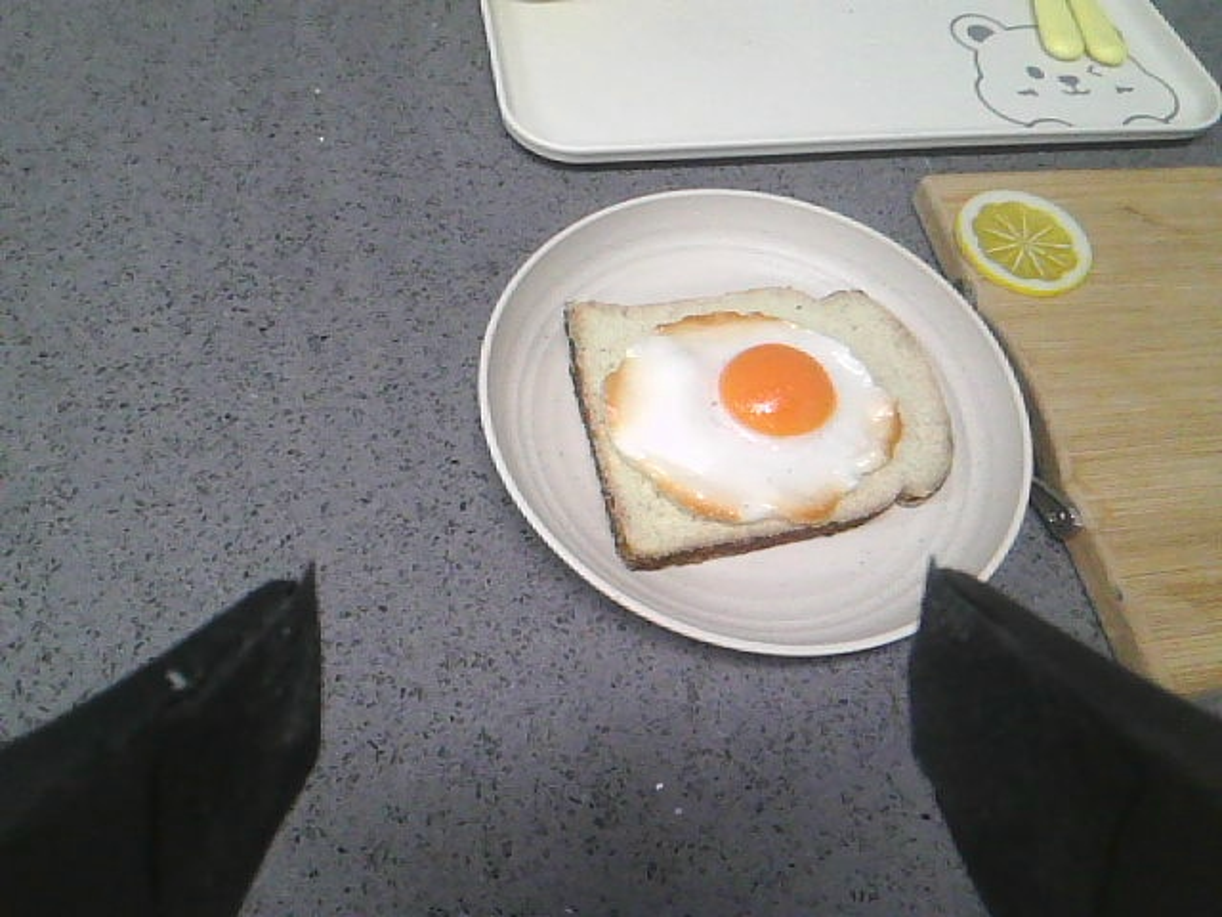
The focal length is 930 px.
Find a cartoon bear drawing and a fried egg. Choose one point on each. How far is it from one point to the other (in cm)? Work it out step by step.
Cartoon bear drawing: at (1033, 86), depth ≈ 48.8 cm
Fried egg: at (753, 419), depth ≈ 32.6 cm
Gap across the image ≈ 24.0 cm
Depth gap = 48.8 - 32.6 = 16.2 cm
Straight-line distance = √(gap across the image² + depth gap²) = √(24.0² + 16.2²) = 29.0 cm
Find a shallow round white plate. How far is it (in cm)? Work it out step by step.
Position in the image: (842, 593)
Edges: (488, 325), (1020, 518)
Span in pixels = √((1020 - 488)² + (518 - 325)²) = 566 px
Real span ≈ 19.6 cm
Depth = focal length × real span / span in pixels = 930 × 19.6 / 566 = 32.2 cm
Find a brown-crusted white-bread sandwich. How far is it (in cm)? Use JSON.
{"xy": [659, 533], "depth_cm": 30.6}
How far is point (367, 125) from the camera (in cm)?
42.1
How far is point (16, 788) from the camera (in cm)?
6.5
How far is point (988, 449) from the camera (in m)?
0.345
